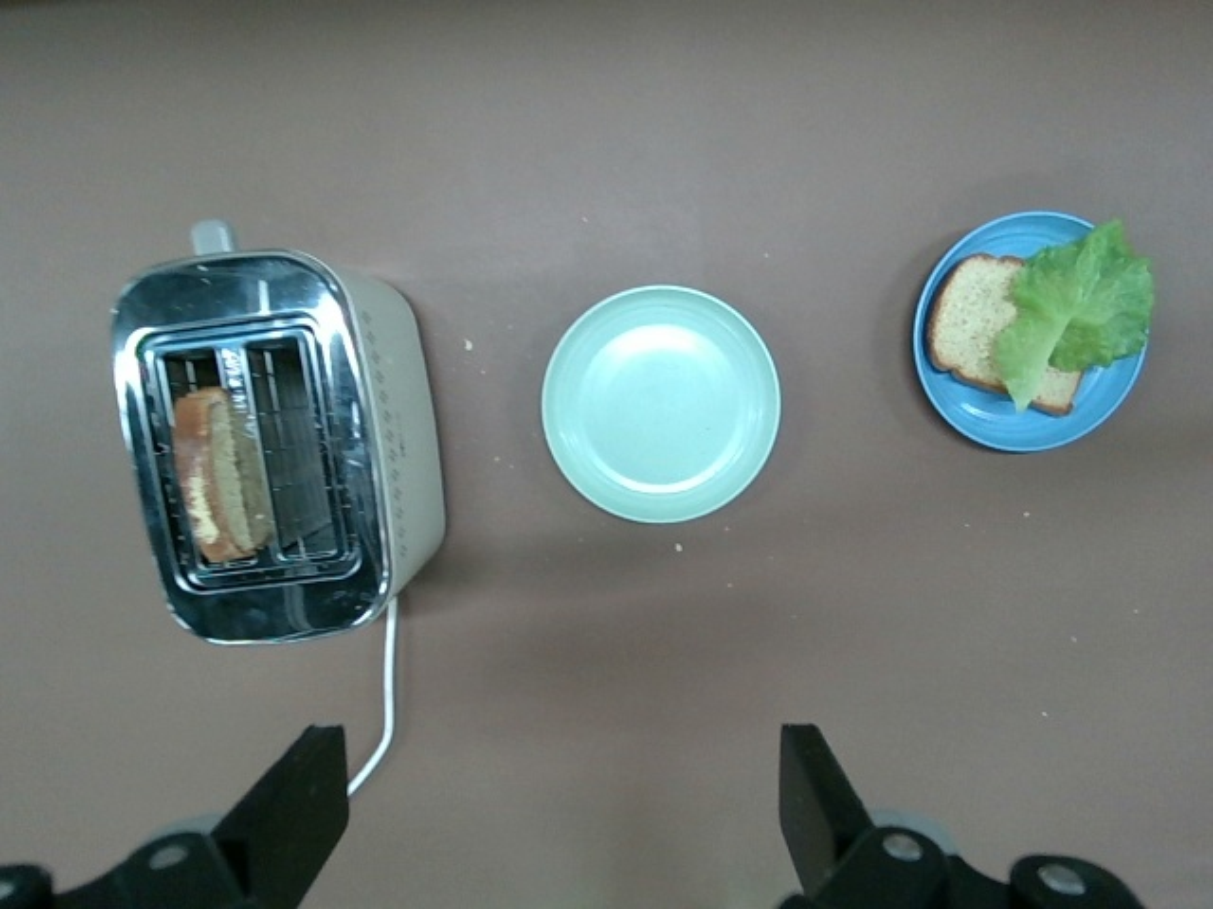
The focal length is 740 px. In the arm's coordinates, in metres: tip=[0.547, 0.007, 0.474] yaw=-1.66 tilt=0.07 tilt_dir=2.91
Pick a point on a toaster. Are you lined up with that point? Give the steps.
Toaster: at (309, 345)
Where the gripper would land: (606, 448)
Gap right in the image ≈ -0.176 m
Gap up in the image ≈ 0.092 m
Image right, in the arm's axes = (cos(yaw), sin(yaw)) = (cos(-1.66), sin(-1.66)) = (-0.089, -0.996)
Image up, in the arm's axes = (-sin(yaw), cos(yaw)) = (0.996, -0.089)
Move = gap right × image right + gap up × image up = -0.176 × (-0.089, -0.996) + 0.092 × (0.996, -0.089) = (0.107, 0.167) m
Target = tip + move = (0.547, 0.007) + (0.107, 0.167) = (0.654, 0.174) m
Length of the move = √(0.107² + 0.167²) = 0.198 m
Lined up (within 0.02 m)? 0.198 ≥ 0.02, so no
